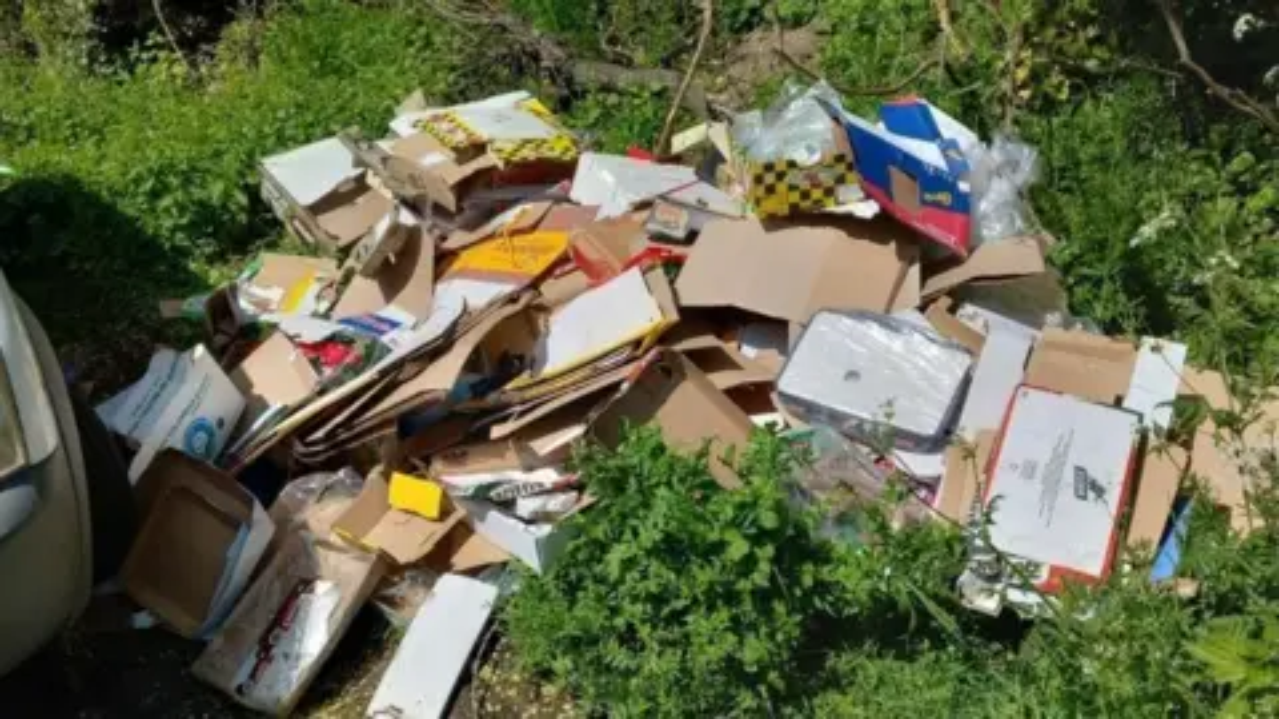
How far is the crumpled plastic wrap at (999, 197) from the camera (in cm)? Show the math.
Edges: (1000, 135), (1007, 238)
Actual span ≈ 30.1 cm
Apparent span = √((1007 - 1000)² + (238 - 135)²) = 103 px
Focal length ≈ 1600 px
Distance = focal length · actual span / apparent span = 1600 · 30.1 / 103 = 467.6 cm
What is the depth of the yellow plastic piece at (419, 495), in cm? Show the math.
Edges: (387, 486), (445, 505)
Actual span ≈ 14.9 cm
Apparent span = √((445 - 387)² + (505 - 486)²) = 61 px
Distance = focal length · actual span / apparent span = 1600 · 14.9 / 61 = 390.8 cm
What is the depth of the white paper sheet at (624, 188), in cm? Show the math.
Edges: (577, 160), (697, 181)
Actual span ≈ 36.7 cm
Apparent span = √((697 - 577)² + (181 - 160)²) = 122 px
Distance = focal length · actual span / apparent span = 1600 · 36.7 / 122 = 481.3 cm
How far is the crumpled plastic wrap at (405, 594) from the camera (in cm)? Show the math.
Edges: (431, 570), (394, 627)
Actual span ≈ 16.7 cm
Apparent span = √((431 - 394)² + (627 - 570)²) = 68 px
Distance = focal length · actual span / apparent span = 1600 · 16.7 / 68 = 392.9 cm
